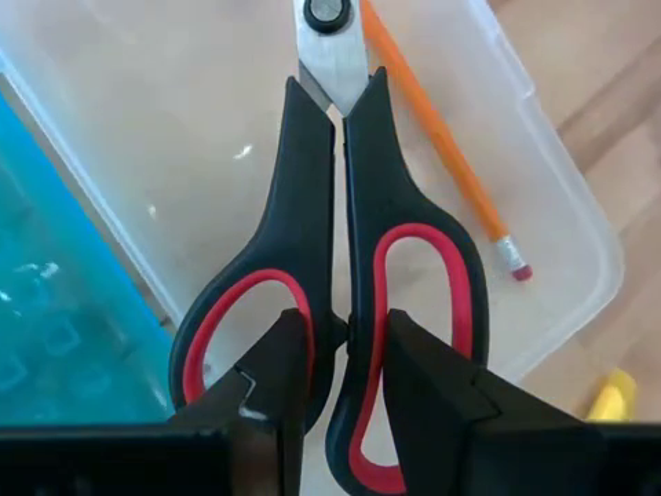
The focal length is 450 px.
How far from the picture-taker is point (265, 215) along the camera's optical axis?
104mm

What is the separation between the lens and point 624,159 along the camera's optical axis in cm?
21.3

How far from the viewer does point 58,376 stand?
5.28 inches

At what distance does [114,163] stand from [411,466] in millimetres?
127

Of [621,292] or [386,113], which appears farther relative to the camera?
[621,292]

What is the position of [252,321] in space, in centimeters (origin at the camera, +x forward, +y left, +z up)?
(15.6, 2.8, -2.6)

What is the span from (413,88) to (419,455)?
0.457 feet

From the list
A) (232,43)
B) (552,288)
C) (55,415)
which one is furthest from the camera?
(552,288)

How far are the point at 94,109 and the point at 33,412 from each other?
9.9 centimetres

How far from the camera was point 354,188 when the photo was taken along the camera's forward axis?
103 millimetres

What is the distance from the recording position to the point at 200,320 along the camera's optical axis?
4.10 inches

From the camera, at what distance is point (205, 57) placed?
0.157 metres

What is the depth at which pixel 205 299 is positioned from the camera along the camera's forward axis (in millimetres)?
105

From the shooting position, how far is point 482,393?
6.7 centimetres

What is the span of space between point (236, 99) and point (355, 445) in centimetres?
12.0

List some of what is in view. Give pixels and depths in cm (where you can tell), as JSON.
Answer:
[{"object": "orange pencil", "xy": [437, 138], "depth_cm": 18.0}, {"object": "scissors", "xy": [333, 296]}]

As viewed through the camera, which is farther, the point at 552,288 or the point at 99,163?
the point at 552,288

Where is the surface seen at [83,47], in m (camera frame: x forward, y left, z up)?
(0.144, 0.083, 0.068)
